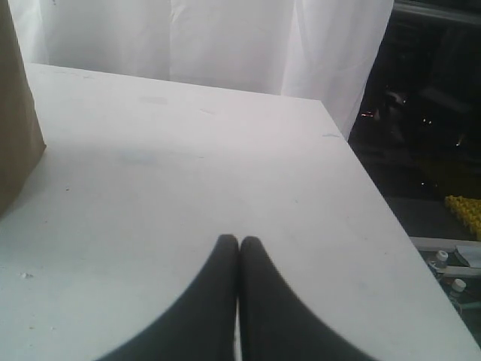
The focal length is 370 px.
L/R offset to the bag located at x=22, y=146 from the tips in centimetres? Left: 22.8 cm
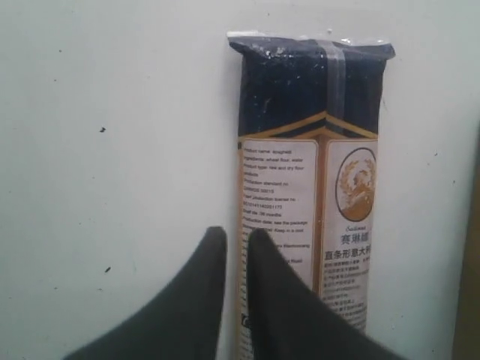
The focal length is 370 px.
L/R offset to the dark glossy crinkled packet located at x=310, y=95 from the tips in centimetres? Right: 4.0 cm
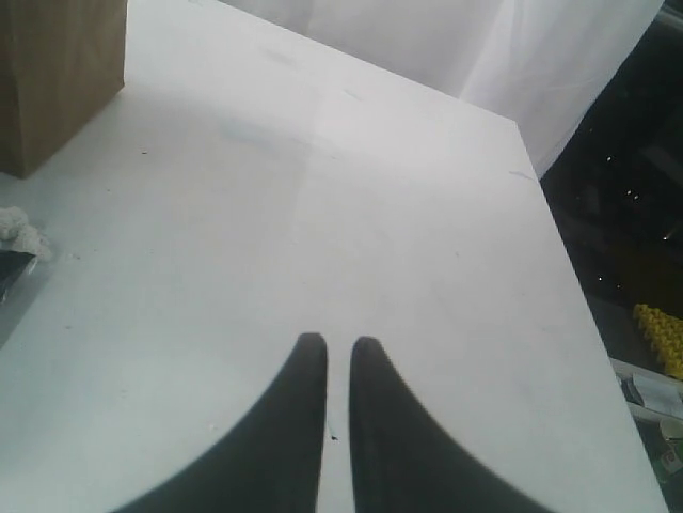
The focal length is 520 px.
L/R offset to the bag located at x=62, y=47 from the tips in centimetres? Left: 16.7 cm
